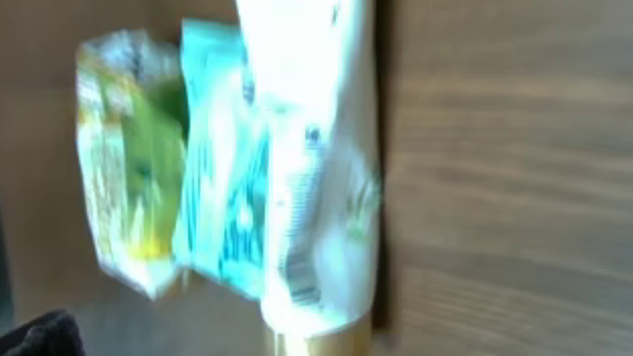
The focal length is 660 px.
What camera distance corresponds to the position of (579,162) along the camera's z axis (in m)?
0.222

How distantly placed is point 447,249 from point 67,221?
0.339m

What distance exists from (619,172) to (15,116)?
0.474 meters

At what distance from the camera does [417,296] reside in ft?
0.952

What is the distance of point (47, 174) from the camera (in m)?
0.524

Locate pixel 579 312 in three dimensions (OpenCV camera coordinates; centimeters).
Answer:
(9.7, 4.9, 23.6)

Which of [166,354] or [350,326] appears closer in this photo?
[350,326]

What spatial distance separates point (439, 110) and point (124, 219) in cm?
19.1

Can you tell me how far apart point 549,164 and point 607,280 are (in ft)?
0.148

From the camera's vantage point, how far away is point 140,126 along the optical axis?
346 mm

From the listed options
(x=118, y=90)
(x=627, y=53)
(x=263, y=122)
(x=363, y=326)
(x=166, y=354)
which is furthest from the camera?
(x=166, y=354)

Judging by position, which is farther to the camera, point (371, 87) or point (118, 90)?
point (118, 90)

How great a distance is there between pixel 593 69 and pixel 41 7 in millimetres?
399

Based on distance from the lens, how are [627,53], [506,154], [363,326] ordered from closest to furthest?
[627,53]
[506,154]
[363,326]

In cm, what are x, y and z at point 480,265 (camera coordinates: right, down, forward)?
(6.7, 3.5, 26.3)

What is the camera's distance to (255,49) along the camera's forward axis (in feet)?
0.860

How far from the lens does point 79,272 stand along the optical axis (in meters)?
0.520

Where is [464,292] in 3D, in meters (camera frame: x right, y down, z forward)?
(0.062, 0.047, 0.272)

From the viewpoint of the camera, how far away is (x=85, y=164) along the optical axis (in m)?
0.364

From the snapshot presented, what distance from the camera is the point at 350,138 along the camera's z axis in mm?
262

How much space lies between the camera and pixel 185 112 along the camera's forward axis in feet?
1.147

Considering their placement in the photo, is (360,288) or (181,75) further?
(181,75)

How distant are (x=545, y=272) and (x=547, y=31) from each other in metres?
0.090
